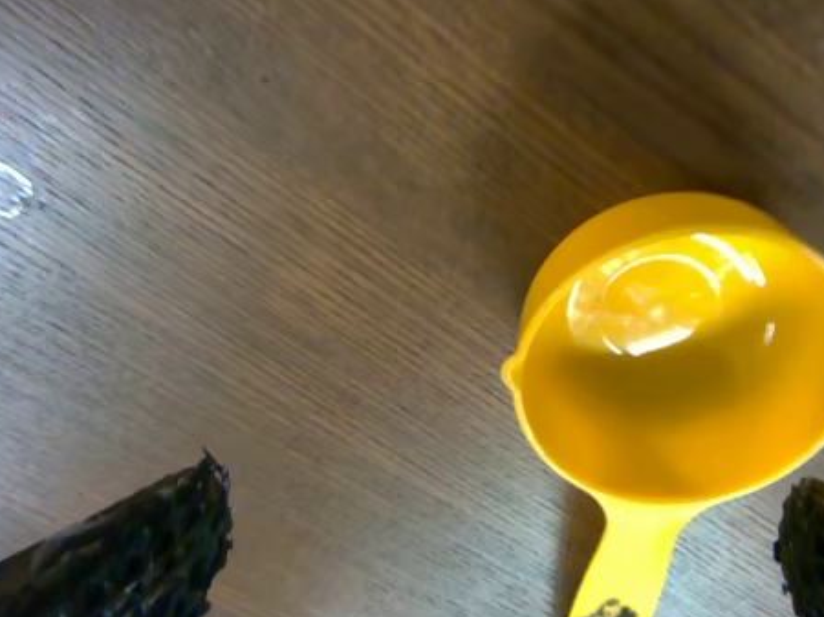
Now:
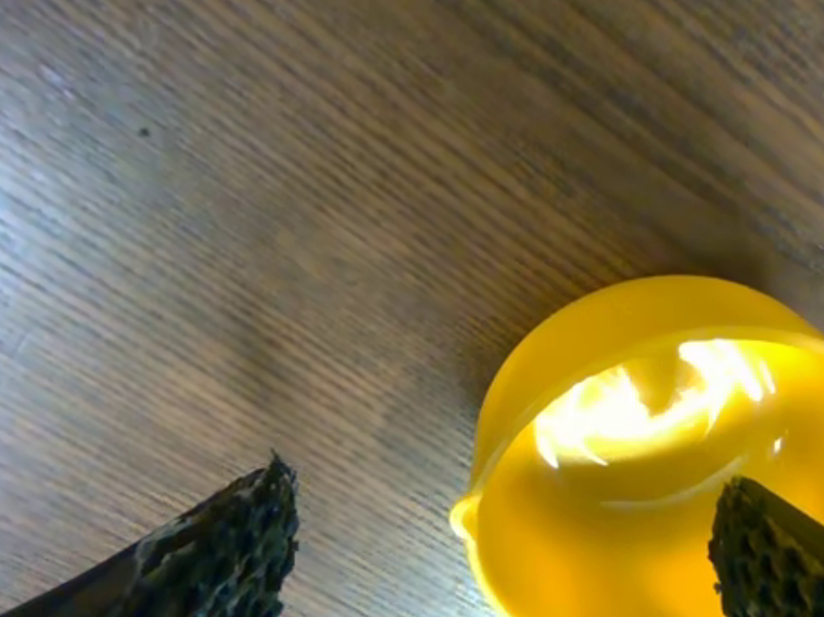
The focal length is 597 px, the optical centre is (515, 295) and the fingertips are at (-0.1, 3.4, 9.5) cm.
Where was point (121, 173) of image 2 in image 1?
[247, 112]
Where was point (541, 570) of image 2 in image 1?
[570, 429]
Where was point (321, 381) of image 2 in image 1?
[398, 281]
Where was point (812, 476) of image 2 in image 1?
[794, 359]
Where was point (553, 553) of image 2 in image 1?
[582, 419]
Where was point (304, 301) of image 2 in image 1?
[386, 216]
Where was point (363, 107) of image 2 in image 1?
[433, 56]
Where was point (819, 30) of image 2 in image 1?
out of view
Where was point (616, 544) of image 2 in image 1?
[632, 416]
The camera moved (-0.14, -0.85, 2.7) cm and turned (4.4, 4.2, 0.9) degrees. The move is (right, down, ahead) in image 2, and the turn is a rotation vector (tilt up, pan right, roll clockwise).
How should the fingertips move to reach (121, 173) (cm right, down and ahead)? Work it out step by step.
Same point in image 1: (247, 112)
Lens distortion: small
Corrected for the turn = (247, 112) rotated by (-4.4, -4.2, -0.9) degrees = (196, 160)
Parallax in x = 196 - 121 = 75 px
Pixels from centre = 196 - 515 = -319 px
Depth = (focal length * move right - pixels from centre * move ahead) / parallax = (597 * (-0.14) - (-319) * 2.7) / 75 = (-83.58 - (-861.3)) / 75 = 777.72 / 75 = 10.4 cm
Right of the camera = (x - centre x) * depth / focal length = (121 - 515) * 10.4 / 597 = -6.9 cm
Down from the camera = (y - centre y) * depth / focal length = (173 - 295) * 10.4 / 597 = -2.1 cm
From the fingertips = (right, down, depth) - fingertips = (-6.9, -2.1, 10.4) - (-0.1, 3.4, 9.5) = (-6.8, -5.5, 0.9) cm
Would closing now pinch that exact spot? no
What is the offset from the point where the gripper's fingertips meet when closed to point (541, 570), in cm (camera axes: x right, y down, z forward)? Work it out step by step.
Same point in image 1: (570, 429)
Lens distortion: small
Corrected for the turn = (570, 429) rotated by (-4.4, -4.2, -0.9) degrees = (529, 477)
Parallax in y = 477 - 570 = -93 px
Pixels from centre = 477 - 295 = 182 px
Depth = (focal length * move down - pixels from centre * move ahead) / parallax = (597 * (-0.85) - 182 * 2.7) / (-93) = (-507.45 - 491.4) / (-93) = -998.85 / (-93) = 10.7 cm
Right of the camera = (x - centre x) * depth / focal length = (541 - 515) * 10.7 / 597 = 0.5 cm
Down from the camera = (y - centre y) * depth / focal length = (570 - 295) * 10.7 / 597 = 4.9 cm
From the fingertips = (right, down, depth) - fingertips = (0.5, 4.9, 10.7) - (-0.1, 3.4, 9.5) = (0.6, 1.5, 1.2) cm
Would closing now pinch that exact spot? no
